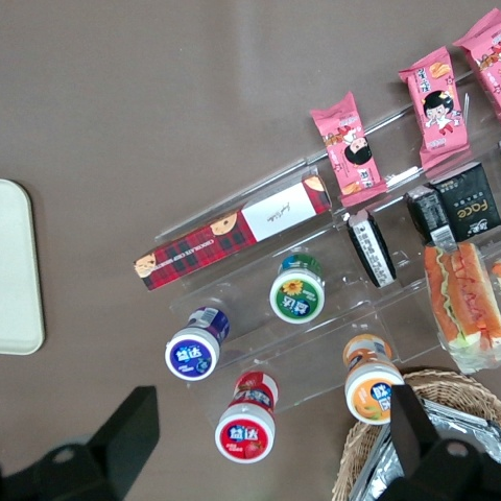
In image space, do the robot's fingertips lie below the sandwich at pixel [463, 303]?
yes
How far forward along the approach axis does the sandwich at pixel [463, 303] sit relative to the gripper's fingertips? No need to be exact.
around 186mm
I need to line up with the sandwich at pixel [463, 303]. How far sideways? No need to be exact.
right by 145mm
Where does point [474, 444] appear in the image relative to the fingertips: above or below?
below
